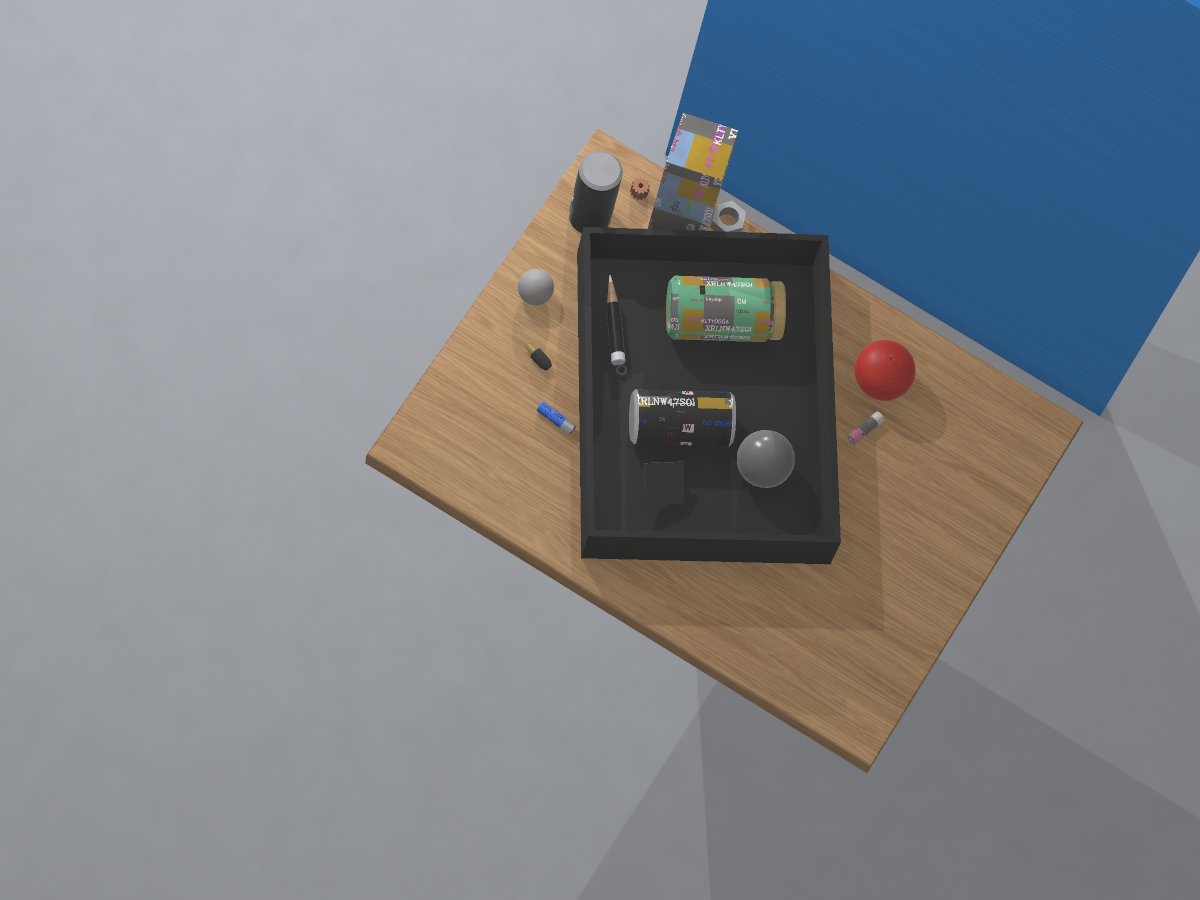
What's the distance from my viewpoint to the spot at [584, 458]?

Around 4.51 metres

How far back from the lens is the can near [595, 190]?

Around 4.56 metres

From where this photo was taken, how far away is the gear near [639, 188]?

Around 4.69 metres

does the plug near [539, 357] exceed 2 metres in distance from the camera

Yes

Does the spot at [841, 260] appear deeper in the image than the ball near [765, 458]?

Yes

